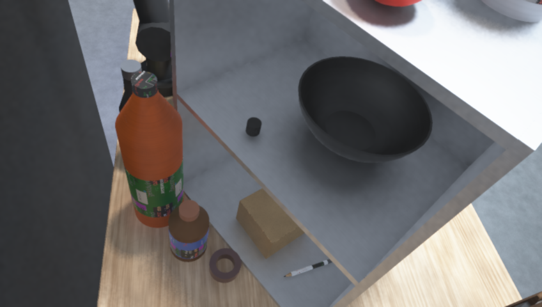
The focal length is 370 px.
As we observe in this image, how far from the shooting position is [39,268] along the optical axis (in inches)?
30.60

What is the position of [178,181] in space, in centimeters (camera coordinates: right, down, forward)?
(-14.8, 4.5, 58.7)

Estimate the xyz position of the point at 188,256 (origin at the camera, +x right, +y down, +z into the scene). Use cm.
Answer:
(-13.7, 17.2, 61.3)

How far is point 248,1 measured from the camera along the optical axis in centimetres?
48.9

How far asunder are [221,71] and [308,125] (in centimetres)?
17.4

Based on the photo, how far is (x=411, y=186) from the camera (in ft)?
1.61

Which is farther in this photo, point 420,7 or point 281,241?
point 281,241

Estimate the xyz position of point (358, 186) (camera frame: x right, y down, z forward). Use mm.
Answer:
(113, 43, 474)

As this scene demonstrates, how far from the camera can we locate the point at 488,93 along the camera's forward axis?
22.6 centimetres

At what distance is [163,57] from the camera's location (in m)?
0.77

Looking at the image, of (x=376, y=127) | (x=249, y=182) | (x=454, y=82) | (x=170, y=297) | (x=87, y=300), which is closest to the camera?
(x=454, y=82)

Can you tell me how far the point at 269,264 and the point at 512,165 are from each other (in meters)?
0.49

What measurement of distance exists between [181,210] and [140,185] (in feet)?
0.24

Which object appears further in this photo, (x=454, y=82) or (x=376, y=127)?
(x=376, y=127)

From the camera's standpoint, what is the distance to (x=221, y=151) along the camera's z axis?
0.73m

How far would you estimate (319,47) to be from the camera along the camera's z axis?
2.095 ft

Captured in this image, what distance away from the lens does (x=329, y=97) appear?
548 millimetres

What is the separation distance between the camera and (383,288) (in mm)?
665

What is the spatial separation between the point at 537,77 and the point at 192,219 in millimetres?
446

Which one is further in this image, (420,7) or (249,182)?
(249,182)

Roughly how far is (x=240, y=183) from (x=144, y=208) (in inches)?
7.75

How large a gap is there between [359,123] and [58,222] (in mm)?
774

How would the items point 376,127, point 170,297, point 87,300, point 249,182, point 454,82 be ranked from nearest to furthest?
point 454,82 < point 376,127 < point 170,297 < point 249,182 < point 87,300
